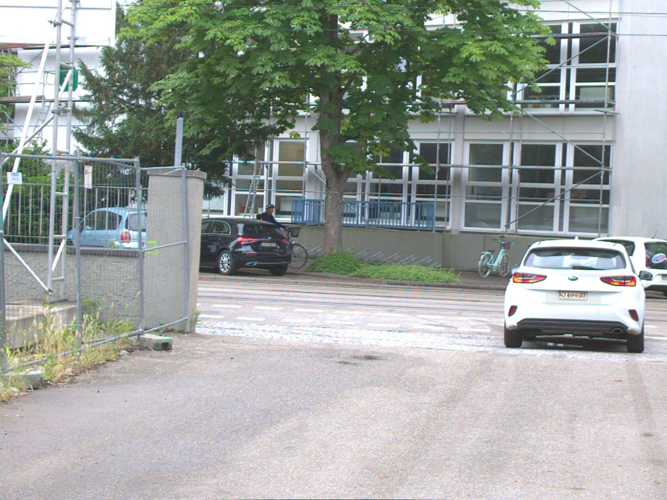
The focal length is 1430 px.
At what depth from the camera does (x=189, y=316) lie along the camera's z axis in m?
17.1

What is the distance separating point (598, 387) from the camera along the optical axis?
13.4 meters

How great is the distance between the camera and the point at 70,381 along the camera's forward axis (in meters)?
12.3

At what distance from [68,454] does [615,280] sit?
1046 cm

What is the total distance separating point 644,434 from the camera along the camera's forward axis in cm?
1049

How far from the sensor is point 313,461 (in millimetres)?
9044

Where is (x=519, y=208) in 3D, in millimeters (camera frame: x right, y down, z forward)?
(5898, -1316, 45406)

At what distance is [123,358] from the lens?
1411cm

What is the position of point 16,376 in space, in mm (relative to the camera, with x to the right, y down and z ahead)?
(-2597, 1030, 11683)

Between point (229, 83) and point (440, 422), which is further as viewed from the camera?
point (229, 83)

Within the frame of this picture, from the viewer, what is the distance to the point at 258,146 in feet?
141

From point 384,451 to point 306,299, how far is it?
16.6m

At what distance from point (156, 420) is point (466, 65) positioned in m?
27.6

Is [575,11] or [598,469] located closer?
[598,469]

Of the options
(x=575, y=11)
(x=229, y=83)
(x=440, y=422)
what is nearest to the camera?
(x=440, y=422)

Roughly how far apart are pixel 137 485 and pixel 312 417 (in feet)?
9.73

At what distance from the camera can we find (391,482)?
837cm

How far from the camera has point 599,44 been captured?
161ft

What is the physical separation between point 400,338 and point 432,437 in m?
9.02

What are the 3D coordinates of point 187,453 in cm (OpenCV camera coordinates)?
(-94, 131, 922)

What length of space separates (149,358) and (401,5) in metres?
21.4

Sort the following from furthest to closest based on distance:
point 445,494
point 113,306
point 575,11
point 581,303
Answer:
point 575,11, point 581,303, point 113,306, point 445,494

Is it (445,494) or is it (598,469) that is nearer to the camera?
(445,494)
